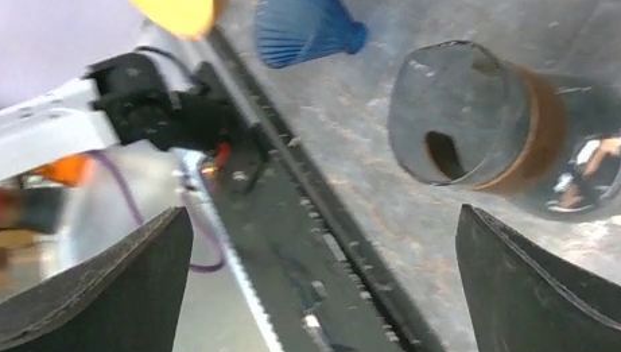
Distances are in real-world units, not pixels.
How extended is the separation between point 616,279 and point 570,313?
29.1 centimetres

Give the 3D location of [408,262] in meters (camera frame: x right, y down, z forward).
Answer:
(0.077, 0.067, 0.453)

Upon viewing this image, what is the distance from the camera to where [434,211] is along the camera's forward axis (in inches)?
17.23

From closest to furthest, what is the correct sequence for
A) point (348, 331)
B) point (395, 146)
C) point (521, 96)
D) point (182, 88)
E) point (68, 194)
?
point (521, 96) < point (395, 146) < point (348, 331) < point (182, 88) < point (68, 194)

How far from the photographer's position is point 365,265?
495mm

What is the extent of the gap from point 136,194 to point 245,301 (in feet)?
1.025

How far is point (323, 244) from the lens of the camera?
52.7 cm

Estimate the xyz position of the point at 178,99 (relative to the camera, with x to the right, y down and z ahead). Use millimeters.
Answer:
(-139, -81, 615)

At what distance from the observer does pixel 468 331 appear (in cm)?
40.5

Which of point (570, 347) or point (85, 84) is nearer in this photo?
point (570, 347)

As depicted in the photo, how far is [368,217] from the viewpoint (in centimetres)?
48.9

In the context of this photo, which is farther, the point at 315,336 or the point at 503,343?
the point at 315,336

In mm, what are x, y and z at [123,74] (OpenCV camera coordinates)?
(-186, -101, 581)

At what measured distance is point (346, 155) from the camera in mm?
519

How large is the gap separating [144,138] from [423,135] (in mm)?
374

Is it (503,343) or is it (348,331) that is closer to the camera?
(503,343)

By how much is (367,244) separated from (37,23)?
1.973 ft

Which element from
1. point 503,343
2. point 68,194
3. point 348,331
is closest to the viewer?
point 503,343

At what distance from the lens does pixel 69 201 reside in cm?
104.9

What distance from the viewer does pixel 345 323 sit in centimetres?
49.4

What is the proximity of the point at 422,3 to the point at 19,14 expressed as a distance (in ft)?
1.949

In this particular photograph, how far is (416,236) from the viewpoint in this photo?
0.449m

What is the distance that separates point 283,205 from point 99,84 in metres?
0.218
